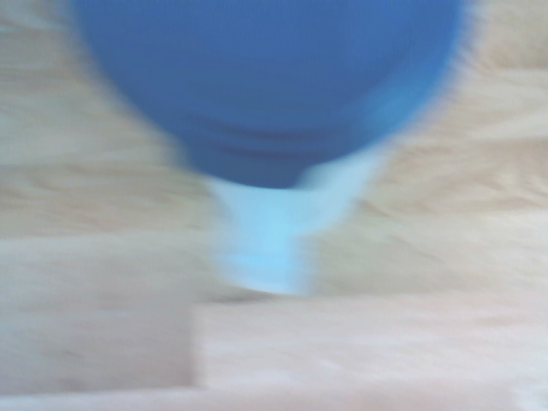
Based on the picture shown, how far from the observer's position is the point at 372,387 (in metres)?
0.34

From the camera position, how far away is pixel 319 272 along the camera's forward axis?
34.9 cm

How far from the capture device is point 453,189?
1.176 feet

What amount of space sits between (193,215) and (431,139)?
17.4 cm

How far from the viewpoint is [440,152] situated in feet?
1.19

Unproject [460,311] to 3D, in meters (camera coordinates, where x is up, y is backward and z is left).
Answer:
(-0.073, -0.344, -0.122)

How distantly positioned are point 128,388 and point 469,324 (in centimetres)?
22.5

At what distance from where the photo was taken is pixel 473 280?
1.139 ft

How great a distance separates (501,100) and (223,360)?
26.2cm

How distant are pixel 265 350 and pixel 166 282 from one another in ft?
0.26

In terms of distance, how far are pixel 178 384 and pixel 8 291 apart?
129mm

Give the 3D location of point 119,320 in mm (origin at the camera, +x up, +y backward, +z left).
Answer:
(-79, -344, 102)

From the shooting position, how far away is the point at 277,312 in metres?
0.34

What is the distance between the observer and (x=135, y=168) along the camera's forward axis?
36.2 centimetres

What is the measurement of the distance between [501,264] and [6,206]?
13.21 inches

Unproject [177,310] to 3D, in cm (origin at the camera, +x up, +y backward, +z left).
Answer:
(-7.3, -34.5, 6.4)

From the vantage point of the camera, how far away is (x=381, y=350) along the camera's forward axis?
339 millimetres

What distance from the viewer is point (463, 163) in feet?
1.19
